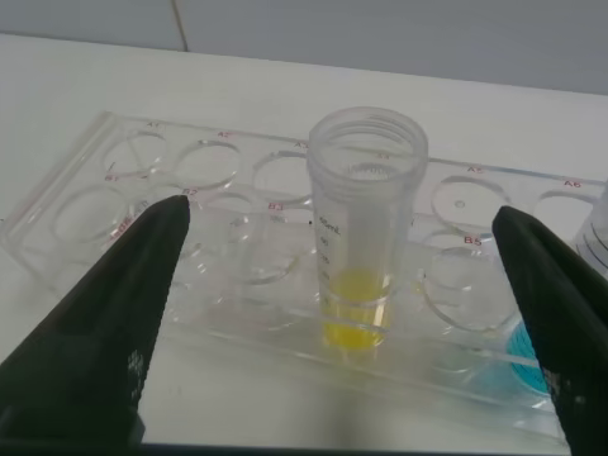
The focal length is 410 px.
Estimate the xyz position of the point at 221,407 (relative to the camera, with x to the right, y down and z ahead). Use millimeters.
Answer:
(-37, 79, 180)

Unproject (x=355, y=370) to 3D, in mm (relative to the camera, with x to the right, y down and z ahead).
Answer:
(23, 65, 187)

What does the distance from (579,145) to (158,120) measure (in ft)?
0.957

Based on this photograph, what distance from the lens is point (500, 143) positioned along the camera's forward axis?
0.276 meters

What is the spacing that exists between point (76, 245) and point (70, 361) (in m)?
0.193

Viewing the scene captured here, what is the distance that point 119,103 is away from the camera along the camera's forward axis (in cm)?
32.5

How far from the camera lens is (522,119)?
0.290 meters

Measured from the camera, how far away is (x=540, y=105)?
0.976 feet

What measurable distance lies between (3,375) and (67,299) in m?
0.018

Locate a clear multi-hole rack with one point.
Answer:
[94, 209]

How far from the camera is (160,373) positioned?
0.626 feet

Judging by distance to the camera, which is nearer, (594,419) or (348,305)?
(594,419)

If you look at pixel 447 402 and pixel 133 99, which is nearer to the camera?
pixel 447 402

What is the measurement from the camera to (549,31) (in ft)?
0.912

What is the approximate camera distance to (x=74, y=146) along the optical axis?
11.56 inches

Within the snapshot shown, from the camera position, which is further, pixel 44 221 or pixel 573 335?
pixel 44 221

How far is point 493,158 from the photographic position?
0.882ft

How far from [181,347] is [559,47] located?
1.023ft
